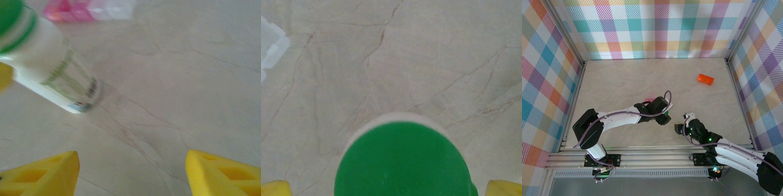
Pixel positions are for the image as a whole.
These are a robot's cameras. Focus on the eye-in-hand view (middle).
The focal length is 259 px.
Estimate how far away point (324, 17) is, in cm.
19.8
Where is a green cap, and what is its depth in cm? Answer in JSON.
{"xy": [403, 188], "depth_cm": 7.2}
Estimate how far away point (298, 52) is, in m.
0.19
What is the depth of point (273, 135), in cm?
18.5
